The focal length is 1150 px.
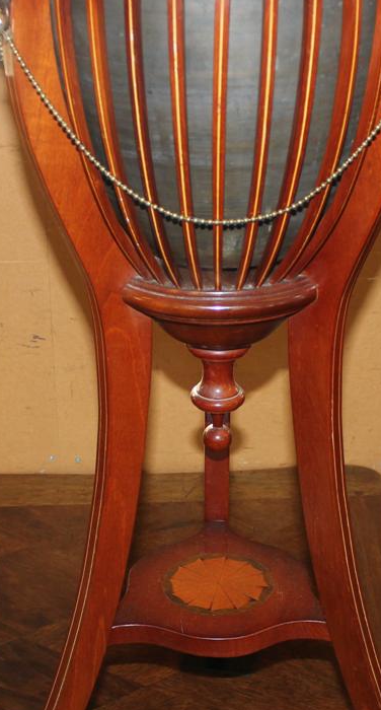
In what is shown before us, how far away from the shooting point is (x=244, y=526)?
1.82m

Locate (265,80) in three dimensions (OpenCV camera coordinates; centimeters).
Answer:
(6, -21, 90)

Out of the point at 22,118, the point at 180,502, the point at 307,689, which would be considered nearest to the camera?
the point at 22,118

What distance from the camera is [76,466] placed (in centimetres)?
204

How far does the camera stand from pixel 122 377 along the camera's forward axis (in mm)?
1080

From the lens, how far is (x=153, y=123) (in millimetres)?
962

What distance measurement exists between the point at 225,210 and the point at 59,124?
0.16m

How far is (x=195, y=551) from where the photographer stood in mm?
1387

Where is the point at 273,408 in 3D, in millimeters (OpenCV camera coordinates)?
(144, 92, 1995)

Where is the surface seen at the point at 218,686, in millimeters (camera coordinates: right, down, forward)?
(36, 428, 1474)

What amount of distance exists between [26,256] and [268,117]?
104cm

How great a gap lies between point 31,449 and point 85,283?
986 millimetres

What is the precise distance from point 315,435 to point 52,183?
34 cm

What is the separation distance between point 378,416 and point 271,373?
0.71 feet

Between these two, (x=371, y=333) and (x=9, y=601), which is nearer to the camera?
(x=9, y=601)

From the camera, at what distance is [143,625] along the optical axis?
119 cm

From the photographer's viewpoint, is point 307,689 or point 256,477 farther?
point 256,477

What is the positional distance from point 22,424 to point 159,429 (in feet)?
0.79

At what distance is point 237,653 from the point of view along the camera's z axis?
117 cm

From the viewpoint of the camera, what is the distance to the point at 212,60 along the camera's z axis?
35.9 inches

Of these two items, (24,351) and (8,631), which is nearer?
(8,631)

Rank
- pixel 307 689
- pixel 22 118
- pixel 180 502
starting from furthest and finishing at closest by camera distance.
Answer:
pixel 180 502
pixel 307 689
pixel 22 118

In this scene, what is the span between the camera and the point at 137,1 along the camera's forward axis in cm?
88
